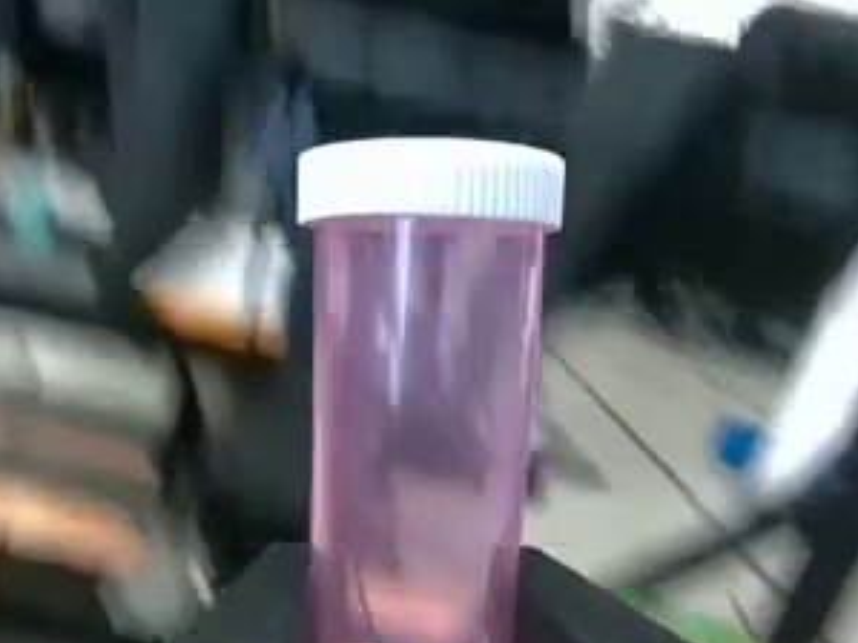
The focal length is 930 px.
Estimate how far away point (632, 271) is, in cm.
16.5
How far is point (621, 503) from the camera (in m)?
3.768
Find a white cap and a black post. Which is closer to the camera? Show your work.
White cap: at (437, 176), depth ≈ 7.9 cm
Black post: at (839, 535), depth ≈ 58.4 cm
Depths: 7.9 < 58.4
Answer: white cap
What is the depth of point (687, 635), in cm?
46.7
